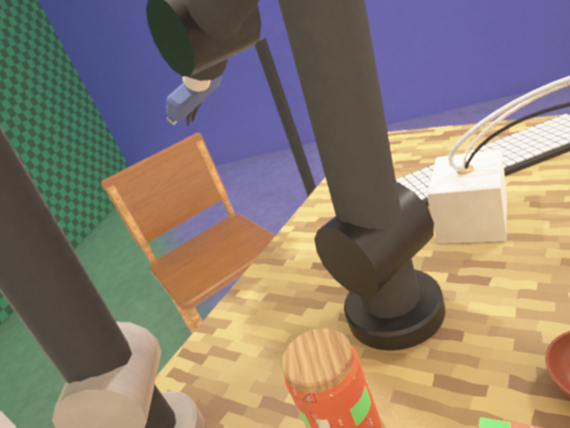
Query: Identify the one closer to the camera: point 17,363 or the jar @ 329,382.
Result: jar @ 329,382
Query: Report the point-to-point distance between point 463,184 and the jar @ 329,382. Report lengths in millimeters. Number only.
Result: 417
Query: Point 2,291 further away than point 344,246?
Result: no
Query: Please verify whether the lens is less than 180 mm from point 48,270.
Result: no
